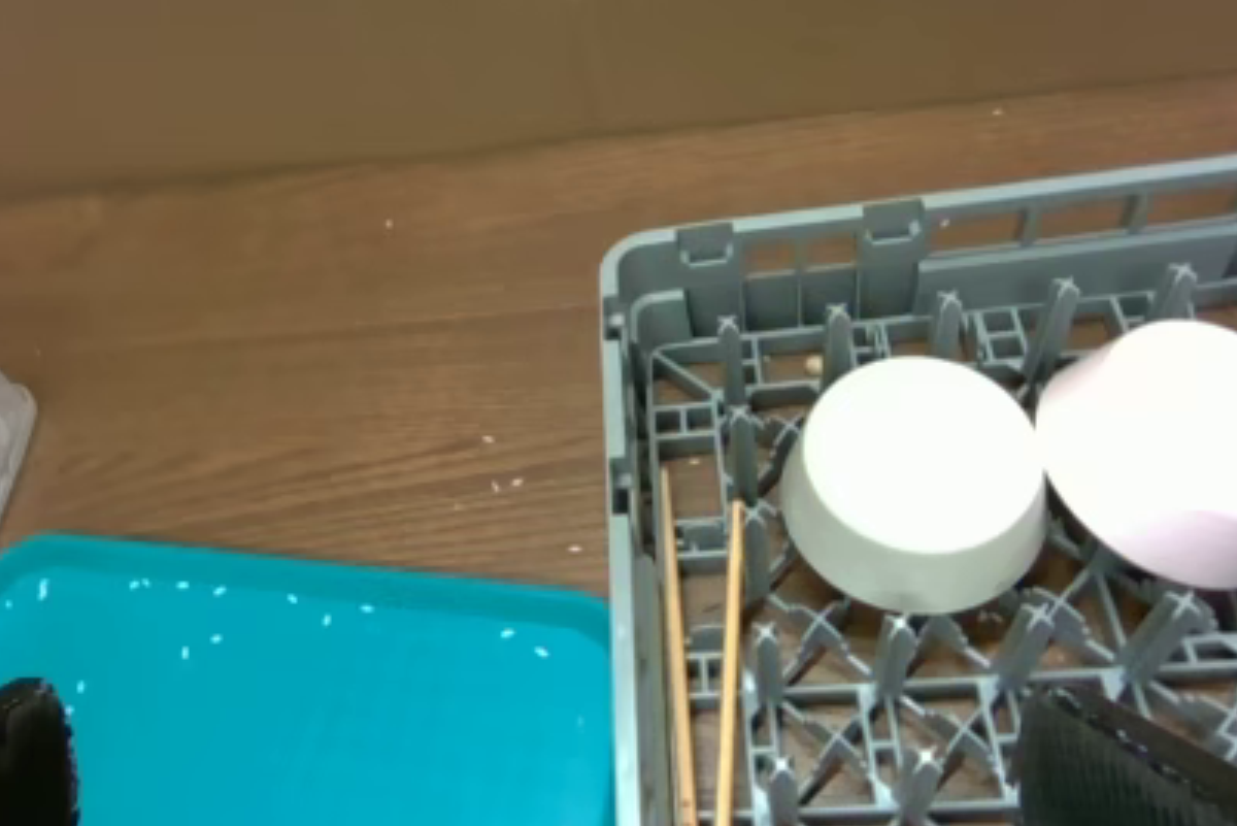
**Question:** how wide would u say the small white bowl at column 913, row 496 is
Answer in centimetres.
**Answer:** 10.7 centimetres.

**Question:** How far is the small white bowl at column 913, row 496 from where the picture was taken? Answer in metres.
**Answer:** 0.421 metres.

